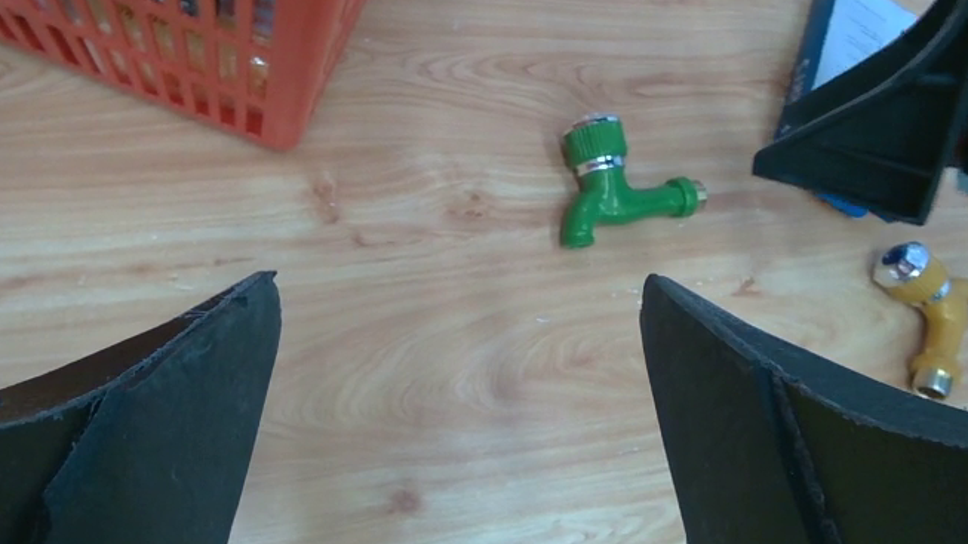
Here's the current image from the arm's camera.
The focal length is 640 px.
With x growing to the right, is centre_x minus the orange faucet seen at 934,304's x greater than zero? No
From the camera's view, which side of the gripper, left or right, is opposite the side the orange faucet seen at 934,304 is on? Left
